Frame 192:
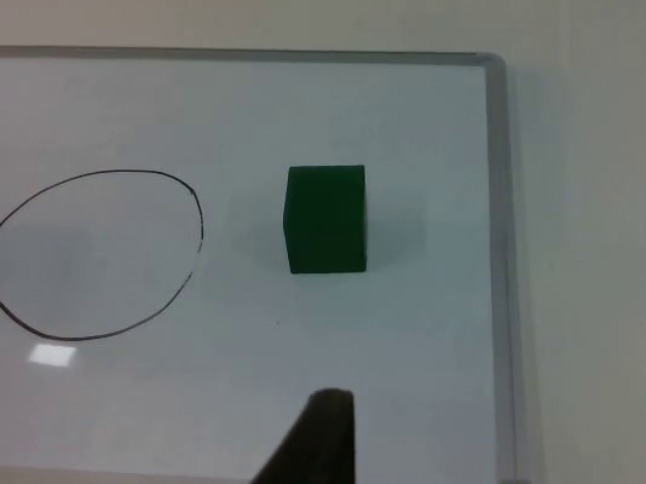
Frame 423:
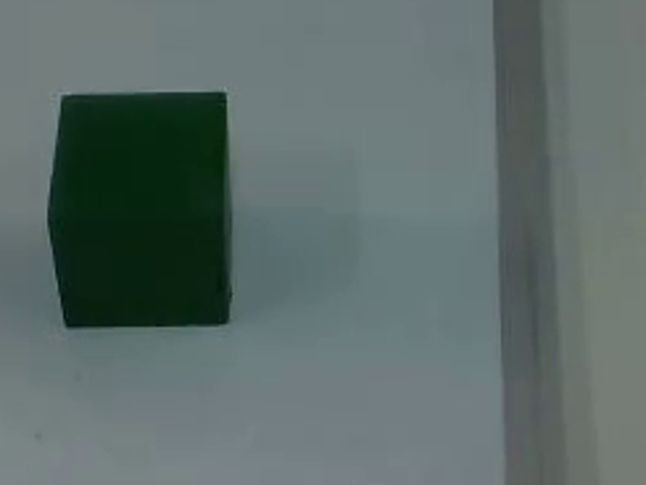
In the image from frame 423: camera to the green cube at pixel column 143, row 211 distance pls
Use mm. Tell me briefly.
Around 434mm.

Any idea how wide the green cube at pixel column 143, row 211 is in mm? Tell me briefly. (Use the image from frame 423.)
My estimate is 49mm.

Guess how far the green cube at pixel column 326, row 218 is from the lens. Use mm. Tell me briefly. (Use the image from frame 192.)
It's roughly 434mm from the lens.

